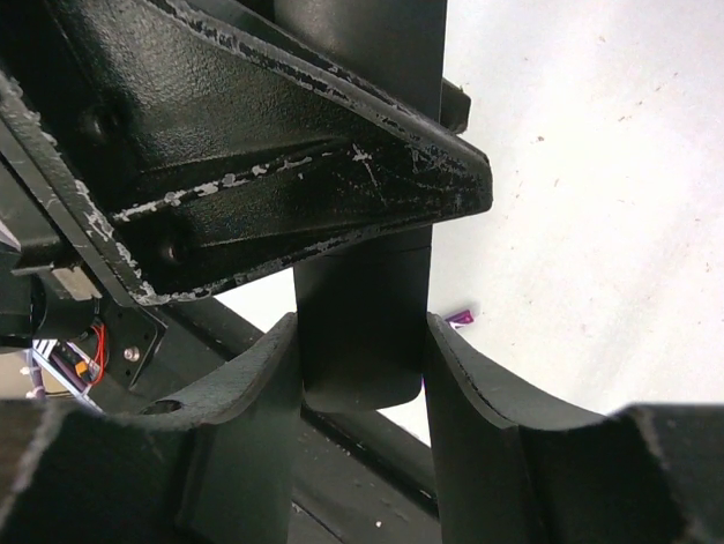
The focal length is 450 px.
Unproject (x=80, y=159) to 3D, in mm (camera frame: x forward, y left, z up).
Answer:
(86, 53, 21)

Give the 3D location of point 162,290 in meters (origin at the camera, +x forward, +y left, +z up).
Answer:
(0.100, 0.044, -0.004)

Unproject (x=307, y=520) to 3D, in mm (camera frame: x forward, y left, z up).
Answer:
(367, 44, -203)

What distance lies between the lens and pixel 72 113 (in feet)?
0.278

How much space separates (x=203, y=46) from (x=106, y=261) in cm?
4.8

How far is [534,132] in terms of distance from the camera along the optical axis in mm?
346

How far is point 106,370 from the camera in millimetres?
446

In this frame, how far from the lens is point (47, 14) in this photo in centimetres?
8.0

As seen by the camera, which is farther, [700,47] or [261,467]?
[700,47]

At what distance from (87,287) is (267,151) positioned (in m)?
0.050

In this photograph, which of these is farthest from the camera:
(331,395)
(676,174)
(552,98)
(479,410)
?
(552,98)

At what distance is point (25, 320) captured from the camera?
0.380 m

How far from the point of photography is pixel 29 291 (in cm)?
38.2

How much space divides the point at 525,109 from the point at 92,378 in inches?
18.75

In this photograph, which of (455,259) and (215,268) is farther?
(455,259)

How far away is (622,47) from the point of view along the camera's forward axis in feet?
1.085

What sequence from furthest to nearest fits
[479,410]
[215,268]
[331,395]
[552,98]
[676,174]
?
[552,98]
[676,174]
[331,395]
[215,268]
[479,410]

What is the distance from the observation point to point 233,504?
0.239 feet

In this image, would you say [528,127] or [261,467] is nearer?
[261,467]

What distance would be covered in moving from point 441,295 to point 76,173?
0.975 feet

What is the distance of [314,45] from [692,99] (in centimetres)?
33.6

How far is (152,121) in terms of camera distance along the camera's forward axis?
0.092 m

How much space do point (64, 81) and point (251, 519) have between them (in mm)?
88
